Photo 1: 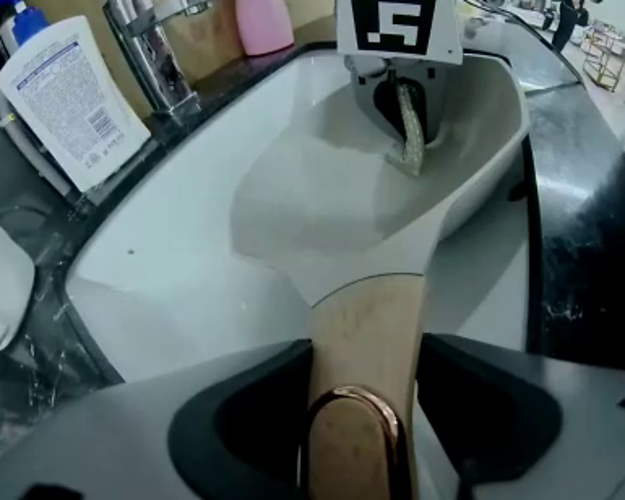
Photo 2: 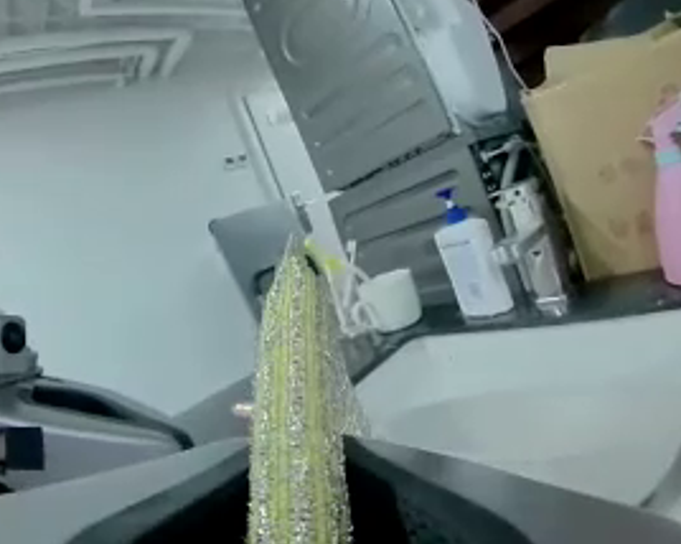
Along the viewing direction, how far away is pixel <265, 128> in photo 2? 2780 millimetres.
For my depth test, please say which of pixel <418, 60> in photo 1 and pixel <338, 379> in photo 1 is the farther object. Pixel <418, 60> in photo 1.
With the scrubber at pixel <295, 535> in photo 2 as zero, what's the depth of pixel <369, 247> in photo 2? 1061 millimetres.
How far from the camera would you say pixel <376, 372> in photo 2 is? 571 millimetres.
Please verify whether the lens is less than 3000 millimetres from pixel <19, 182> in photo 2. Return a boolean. True
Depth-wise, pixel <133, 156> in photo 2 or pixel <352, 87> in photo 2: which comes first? Pixel <352, 87> in photo 2.
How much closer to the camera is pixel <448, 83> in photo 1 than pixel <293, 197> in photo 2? 2619 millimetres.
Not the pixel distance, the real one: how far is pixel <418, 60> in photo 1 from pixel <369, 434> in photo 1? 253 millimetres.
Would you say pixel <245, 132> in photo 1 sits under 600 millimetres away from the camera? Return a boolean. True
